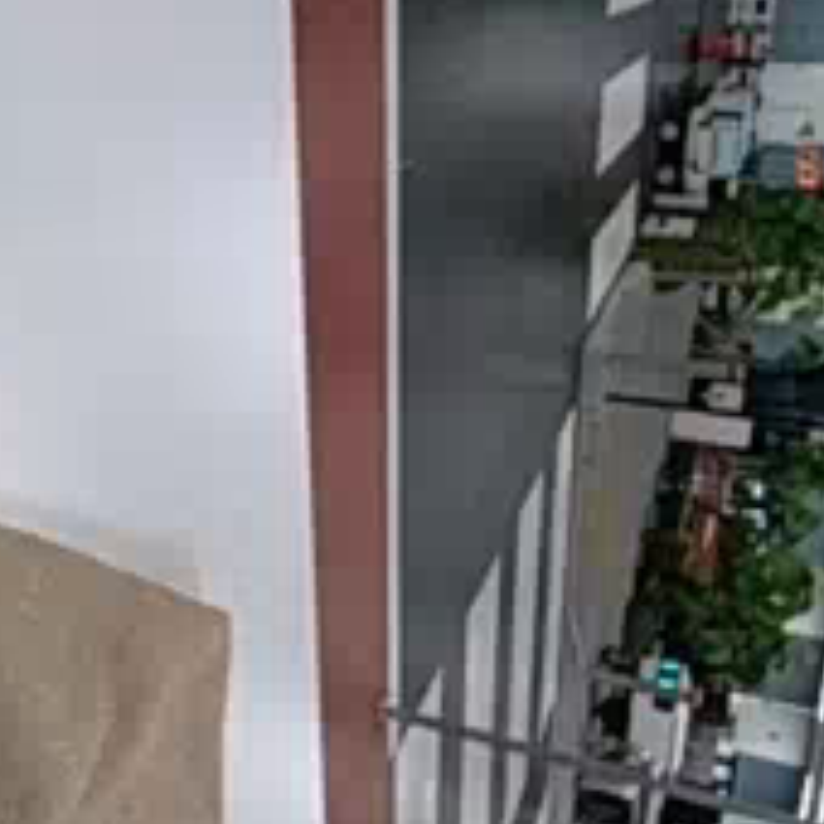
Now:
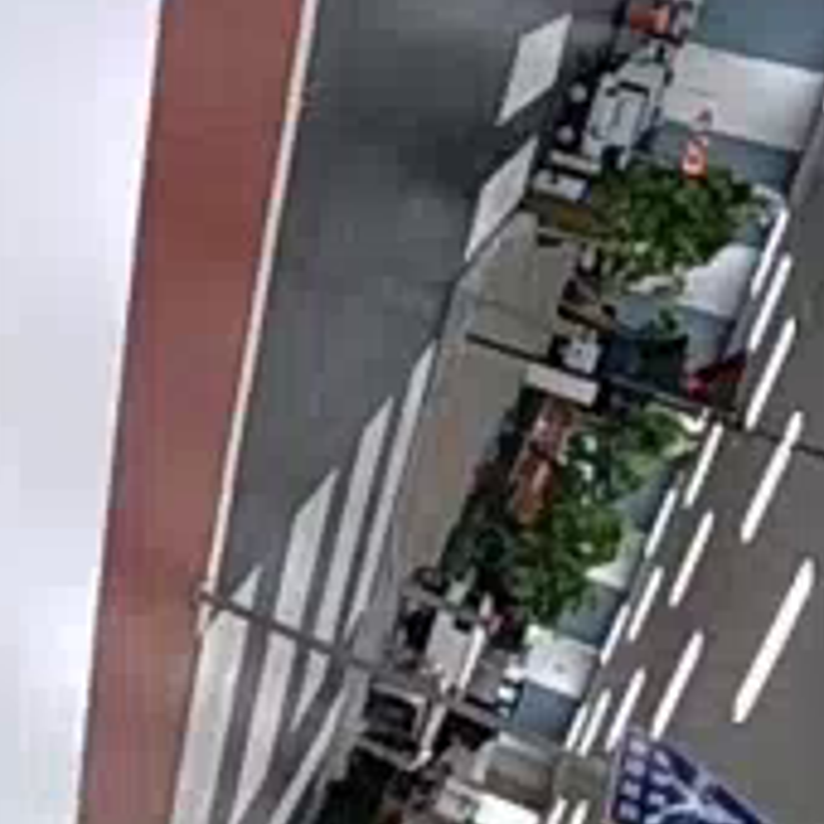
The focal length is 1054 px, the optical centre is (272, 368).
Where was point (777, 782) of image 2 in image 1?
out of view
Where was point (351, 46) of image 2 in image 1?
[437, 118]
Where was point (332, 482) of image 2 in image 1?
[497, 572]
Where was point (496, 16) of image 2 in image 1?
[574, 69]
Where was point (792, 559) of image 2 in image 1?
out of view
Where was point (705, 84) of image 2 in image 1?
[797, 100]
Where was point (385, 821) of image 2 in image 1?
out of view
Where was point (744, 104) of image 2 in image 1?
out of view
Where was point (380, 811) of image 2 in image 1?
out of view
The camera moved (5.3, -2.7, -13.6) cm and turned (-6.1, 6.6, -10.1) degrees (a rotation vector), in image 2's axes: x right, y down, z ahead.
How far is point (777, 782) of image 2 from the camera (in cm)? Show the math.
Match in image 1: out of view, so can't triangulate
Depth by eye ≈ 586.3 cm
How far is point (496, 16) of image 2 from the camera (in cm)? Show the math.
Match in image 1: (574, 69)
Lens distortion: small
Corrected for the turn = (574, 69) rotated by (6.1, -6.6, 10.1) degrees = (512, 3)
Shift in x = 512 - 496 = 16 px
Pixels from centre = 512 - 272 = 240 px
Depth = (focal length · move right - pixels from centre · move ahead) / shift = (1054 · 5.3 - 240 · (-13.6)) / 16 = (5586.2 - (-3264)) / 16 = 8850.2 / 16 = 553.1 cm
